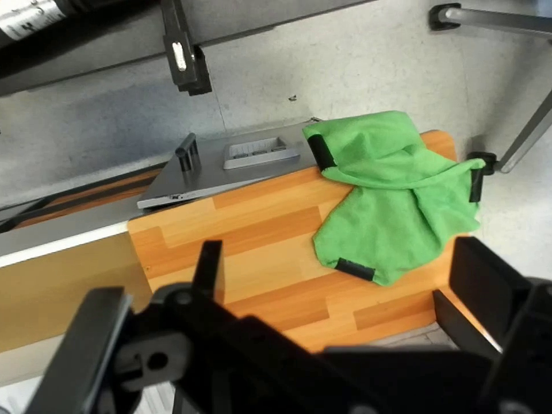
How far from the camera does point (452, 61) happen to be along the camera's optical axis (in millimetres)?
1075

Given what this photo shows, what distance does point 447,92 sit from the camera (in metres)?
1.099

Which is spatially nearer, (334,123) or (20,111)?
(334,123)

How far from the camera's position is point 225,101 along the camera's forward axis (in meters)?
1.043

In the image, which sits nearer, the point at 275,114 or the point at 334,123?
the point at 334,123

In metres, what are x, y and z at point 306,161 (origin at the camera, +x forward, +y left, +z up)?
(0.535, -0.038, 0.057)

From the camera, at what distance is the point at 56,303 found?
599mm

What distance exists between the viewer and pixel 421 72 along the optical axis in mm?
1076

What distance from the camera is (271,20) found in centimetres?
34.0

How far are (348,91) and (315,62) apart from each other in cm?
11.0

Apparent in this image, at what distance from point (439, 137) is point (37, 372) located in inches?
23.78

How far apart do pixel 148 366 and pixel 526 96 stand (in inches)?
50.12

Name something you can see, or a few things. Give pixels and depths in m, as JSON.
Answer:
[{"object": "desk", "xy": [274, 270], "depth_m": 0.527}, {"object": "green cloth", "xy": [395, 200], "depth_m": 0.500}]

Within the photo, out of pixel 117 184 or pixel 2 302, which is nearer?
pixel 2 302

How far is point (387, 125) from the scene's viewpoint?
0.497 meters

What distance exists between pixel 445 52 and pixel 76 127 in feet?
3.056

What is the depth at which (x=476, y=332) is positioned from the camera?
494 millimetres

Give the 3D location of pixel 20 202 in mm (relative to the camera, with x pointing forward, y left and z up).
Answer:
(1059, 646, 12)
